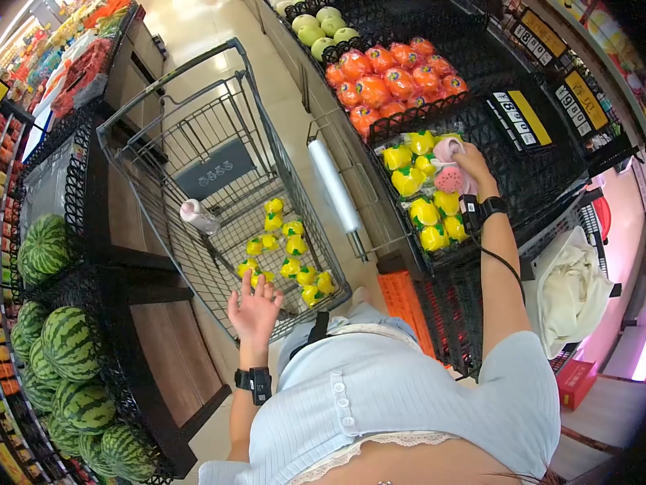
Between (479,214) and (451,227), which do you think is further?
(451,227)

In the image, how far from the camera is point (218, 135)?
2.280ft

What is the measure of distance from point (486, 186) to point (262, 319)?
49.8 cm

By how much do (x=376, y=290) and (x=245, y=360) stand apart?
3.571 ft

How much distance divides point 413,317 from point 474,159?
73.4 centimetres

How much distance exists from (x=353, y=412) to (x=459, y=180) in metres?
0.475

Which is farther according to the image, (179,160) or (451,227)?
(179,160)

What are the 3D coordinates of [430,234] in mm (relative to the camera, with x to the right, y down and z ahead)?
(241, -17, 516)

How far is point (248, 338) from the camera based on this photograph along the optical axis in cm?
41.2

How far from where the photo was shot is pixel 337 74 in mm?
585

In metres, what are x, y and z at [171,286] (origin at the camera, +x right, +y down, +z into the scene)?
(-0.794, 0.233, 1.121)

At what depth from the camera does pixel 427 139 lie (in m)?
0.531

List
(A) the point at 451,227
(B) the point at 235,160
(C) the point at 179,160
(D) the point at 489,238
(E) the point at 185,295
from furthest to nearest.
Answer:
1. (E) the point at 185,295
2. (B) the point at 235,160
3. (C) the point at 179,160
4. (A) the point at 451,227
5. (D) the point at 489,238

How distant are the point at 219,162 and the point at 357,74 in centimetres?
53.1

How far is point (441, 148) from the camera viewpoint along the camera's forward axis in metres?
0.478

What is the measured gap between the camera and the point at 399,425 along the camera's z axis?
0.162 m

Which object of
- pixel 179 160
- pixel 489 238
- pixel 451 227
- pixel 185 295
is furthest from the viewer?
pixel 185 295

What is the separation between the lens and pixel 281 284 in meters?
0.909

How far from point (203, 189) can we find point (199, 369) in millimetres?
882

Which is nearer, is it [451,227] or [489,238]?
[489,238]

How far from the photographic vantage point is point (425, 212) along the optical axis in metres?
0.519

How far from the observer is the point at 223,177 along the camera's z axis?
815 mm

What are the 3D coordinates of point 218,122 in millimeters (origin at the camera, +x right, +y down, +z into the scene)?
(-319, -376, 659)
